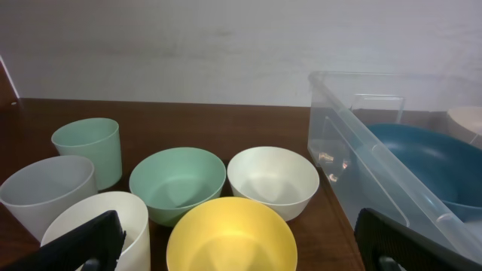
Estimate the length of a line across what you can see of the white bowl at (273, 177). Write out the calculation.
Physical size ~ 11.9 cm
Opposite edges: (232, 158), (311, 196)
Size in the image = sqrt((311 - 232)**2 + (196 - 158)**2) = 88 px
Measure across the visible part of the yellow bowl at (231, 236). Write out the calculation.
Physical size ~ 11.7 cm
Opposite edges: (172, 234), (291, 234)
Size in the image = 291 - 172 = 119 px
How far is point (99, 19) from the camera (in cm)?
52.5
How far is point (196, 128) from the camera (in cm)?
51.7
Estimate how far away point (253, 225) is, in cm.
27.7
